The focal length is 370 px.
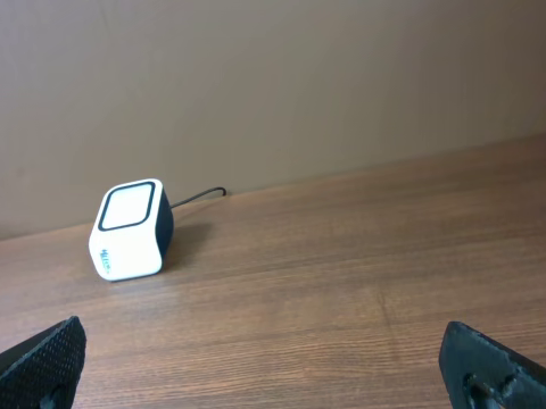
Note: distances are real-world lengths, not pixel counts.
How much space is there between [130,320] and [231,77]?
36.4 centimetres

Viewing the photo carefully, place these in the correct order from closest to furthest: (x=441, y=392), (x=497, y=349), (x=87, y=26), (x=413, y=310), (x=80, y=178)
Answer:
1. (x=497, y=349)
2. (x=441, y=392)
3. (x=413, y=310)
4. (x=87, y=26)
5. (x=80, y=178)

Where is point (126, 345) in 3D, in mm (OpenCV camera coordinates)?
(-146, 141, 363)

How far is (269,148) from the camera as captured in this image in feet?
1.971

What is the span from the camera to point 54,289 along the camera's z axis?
0.485 meters

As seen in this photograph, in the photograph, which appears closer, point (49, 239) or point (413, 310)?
point (413, 310)

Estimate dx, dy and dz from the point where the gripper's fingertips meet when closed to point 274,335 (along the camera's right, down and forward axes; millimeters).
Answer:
(4, 85, 242)

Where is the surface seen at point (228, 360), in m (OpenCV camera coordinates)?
(-0.040, 0.137, 0.322)

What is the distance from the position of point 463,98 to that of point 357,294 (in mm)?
380

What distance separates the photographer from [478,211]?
0.441 metres

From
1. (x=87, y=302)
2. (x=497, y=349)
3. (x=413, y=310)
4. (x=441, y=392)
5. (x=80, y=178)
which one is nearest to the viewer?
(x=497, y=349)

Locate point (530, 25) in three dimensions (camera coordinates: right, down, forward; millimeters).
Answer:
(357, -248, 516)

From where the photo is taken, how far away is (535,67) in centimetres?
54.1

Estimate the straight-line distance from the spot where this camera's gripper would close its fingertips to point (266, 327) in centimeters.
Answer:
26.5

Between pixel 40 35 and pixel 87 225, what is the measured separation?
1.023 feet

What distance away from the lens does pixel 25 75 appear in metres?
0.547

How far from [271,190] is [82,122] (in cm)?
32.4

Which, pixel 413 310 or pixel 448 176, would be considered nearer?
pixel 413 310

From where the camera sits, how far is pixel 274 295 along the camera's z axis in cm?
38.6

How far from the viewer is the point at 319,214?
0.513m

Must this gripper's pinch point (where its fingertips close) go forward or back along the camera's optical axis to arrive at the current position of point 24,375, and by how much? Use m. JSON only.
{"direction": "back", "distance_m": 0.025}

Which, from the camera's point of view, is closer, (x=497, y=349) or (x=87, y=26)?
(x=497, y=349)

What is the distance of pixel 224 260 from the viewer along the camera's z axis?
46.1 cm

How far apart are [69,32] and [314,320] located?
20.39 inches

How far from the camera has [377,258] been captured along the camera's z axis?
405mm

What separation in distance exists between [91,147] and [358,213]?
441mm

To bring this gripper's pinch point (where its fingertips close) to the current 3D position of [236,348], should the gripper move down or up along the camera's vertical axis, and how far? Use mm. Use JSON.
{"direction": "down", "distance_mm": 96}
